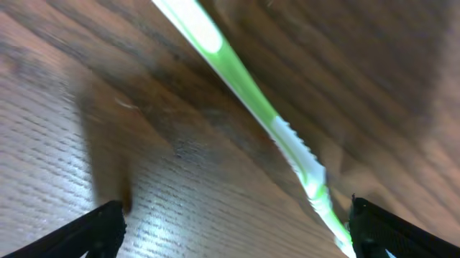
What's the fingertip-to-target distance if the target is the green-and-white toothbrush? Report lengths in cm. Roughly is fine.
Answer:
8 centimetres.
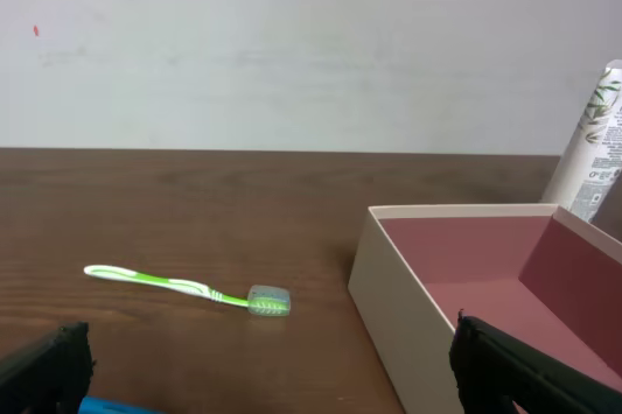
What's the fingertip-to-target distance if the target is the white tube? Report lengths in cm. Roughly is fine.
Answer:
43 centimetres.
